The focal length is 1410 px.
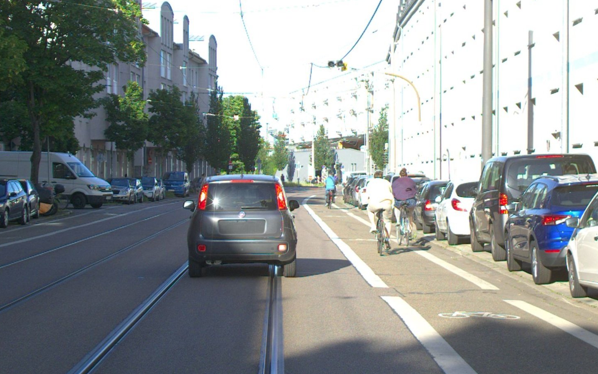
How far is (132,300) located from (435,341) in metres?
4.98

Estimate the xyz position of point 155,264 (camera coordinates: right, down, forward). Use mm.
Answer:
(-2355, 1269, 23122)

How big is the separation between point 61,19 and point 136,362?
148ft

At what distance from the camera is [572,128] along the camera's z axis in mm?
37785

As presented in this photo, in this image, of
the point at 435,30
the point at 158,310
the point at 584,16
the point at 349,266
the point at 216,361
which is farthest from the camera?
the point at 435,30

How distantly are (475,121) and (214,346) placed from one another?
46.3 metres

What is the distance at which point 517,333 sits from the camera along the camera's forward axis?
1378 centimetres

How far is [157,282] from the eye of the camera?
64.0 ft

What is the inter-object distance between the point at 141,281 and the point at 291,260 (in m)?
2.33

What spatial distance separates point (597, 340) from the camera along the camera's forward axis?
1329cm

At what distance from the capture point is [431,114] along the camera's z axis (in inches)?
3038

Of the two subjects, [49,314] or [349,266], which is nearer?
[49,314]

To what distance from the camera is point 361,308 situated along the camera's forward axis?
15.9m

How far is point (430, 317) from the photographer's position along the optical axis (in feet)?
49.4

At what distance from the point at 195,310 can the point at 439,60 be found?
5626cm

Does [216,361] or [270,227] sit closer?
[216,361]

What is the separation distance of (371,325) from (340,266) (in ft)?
30.4

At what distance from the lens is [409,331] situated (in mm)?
13713

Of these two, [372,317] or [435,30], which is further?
[435,30]

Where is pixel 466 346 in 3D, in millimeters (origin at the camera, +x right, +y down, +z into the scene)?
(1488, 1404, 12542)

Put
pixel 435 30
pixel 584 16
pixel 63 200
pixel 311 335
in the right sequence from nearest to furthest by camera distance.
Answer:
pixel 311 335, pixel 584 16, pixel 63 200, pixel 435 30

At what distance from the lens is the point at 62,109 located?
55421 millimetres

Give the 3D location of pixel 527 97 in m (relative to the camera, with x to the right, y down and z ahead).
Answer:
(7.18, -2.80, 44.42)
